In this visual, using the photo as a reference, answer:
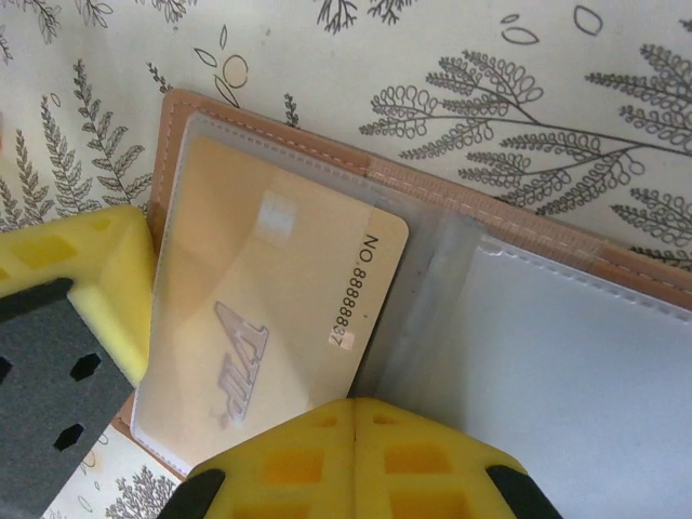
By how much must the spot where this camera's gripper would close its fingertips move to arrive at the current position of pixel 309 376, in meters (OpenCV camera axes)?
(-0.010, -0.008, 0.006)

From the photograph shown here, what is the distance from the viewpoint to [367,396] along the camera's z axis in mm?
95

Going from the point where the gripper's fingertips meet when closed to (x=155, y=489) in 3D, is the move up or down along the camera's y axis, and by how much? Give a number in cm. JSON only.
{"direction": "down", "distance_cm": 4.0}

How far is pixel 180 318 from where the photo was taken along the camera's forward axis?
0.114 meters

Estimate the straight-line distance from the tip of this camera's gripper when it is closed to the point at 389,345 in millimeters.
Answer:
19

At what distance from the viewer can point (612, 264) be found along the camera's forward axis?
7.2 centimetres

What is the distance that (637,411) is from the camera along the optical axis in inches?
2.89

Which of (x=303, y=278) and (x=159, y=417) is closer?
(x=303, y=278)

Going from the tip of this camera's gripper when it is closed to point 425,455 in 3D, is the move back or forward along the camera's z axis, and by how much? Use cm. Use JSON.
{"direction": "back", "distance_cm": 2.2}

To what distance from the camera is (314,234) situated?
0.092m

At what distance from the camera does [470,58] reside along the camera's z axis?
7.7 cm

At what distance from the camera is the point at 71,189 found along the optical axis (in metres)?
0.130

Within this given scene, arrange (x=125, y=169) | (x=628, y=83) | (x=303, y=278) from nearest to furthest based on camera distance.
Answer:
1. (x=628, y=83)
2. (x=303, y=278)
3. (x=125, y=169)

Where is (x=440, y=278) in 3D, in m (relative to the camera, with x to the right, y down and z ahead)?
(0.018, 0.004, 0.085)

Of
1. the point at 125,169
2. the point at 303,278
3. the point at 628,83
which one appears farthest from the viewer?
the point at 125,169

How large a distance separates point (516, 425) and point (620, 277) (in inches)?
1.37

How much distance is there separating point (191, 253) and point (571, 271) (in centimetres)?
8.6

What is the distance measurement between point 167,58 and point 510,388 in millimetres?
111

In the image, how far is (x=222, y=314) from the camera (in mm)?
107

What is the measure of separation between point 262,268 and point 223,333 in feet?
0.073

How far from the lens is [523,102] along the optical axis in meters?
0.074

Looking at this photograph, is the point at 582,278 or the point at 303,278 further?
the point at 303,278

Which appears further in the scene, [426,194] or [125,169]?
[125,169]

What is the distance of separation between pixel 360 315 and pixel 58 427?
0.214 feet

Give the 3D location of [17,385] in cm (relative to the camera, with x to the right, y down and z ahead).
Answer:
(-5.8, 2.2, 7.2)

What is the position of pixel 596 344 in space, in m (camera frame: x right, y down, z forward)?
(0.044, 0.015, 0.075)
